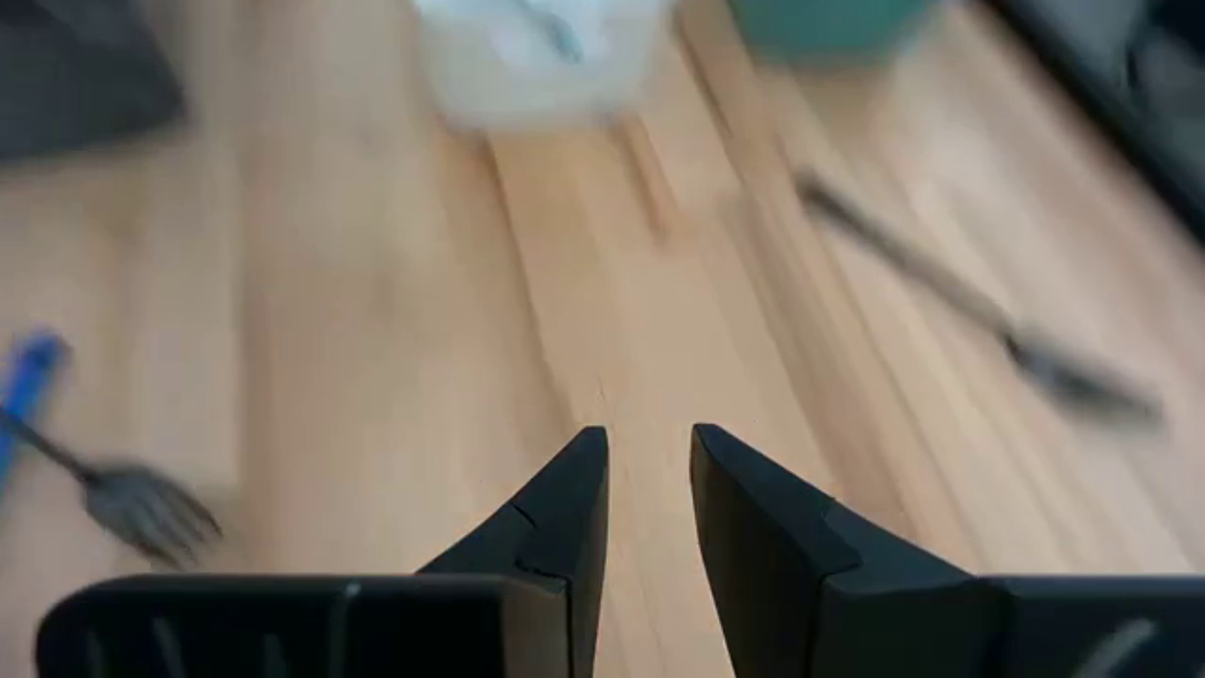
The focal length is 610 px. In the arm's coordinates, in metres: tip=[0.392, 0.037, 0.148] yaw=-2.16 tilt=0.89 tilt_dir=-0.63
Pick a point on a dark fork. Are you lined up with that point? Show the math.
Dark fork: pixel (136, 501)
Where the gripper would land if it went straight down: (602, 587)
Offset right in the image ≈ -0.186 m
Offset up in the image ≈ 0.026 m
Image right, in the arm's axes = (cos(yaw), sin(yaw)) = (cos(-2.16), sin(-2.16)) = (-0.556, -0.831)
Image up, in the arm's axes = (-sin(yaw), cos(yaw)) = (0.831, -0.556)
Move = offset right × image right + offset up × image up = -0.186 × (-0.556, -0.831) + 0.026 × (0.831, -0.556) = (0.125, 0.140) m
Goal = tip + move = (0.392, 0.037) + (0.125, 0.140) = (0.517, 0.177) m
Distance to move = √(0.125² + 0.140²) = 0.188 m
Lined up (within 0.02 m)? 0.188 ≥ 0.02, so no
